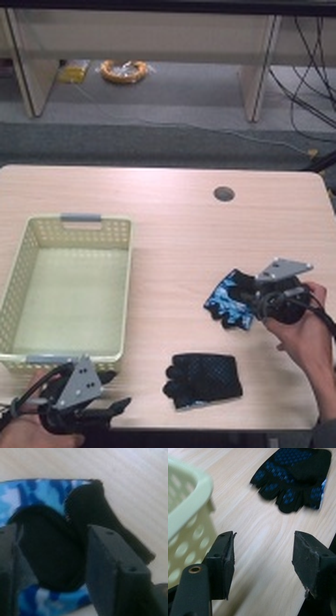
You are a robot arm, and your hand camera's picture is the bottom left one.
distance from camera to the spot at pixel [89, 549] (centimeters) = 10.5
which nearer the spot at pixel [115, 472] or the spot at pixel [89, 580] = spot at pixel [89, 580]
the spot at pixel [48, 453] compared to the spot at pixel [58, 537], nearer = spot at pixel [58, 537]
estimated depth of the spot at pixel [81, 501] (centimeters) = 17.2
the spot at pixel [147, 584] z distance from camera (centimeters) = 7.9
